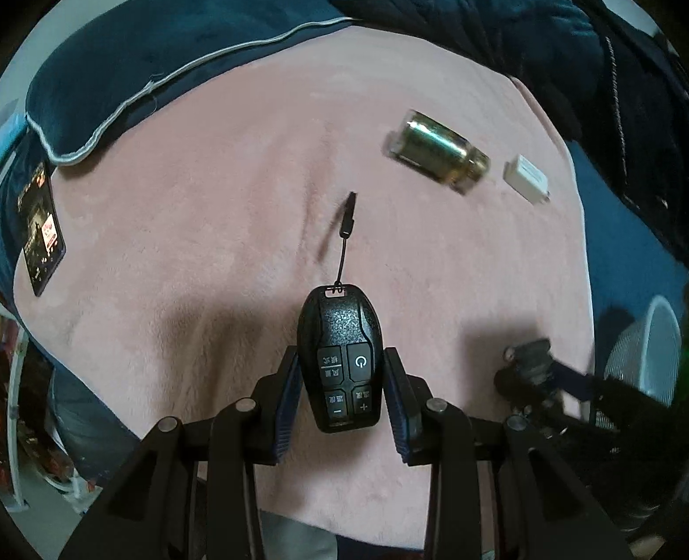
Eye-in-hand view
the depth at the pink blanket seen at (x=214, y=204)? 17.1 centimetres
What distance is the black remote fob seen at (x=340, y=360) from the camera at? 10.4 centimetres
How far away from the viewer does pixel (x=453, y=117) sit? 26.9 centimetres
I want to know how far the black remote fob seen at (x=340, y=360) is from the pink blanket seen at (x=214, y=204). 14.1 centimetres
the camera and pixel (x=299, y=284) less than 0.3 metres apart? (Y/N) Y
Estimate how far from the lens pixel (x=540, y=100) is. 34.6 centimetres
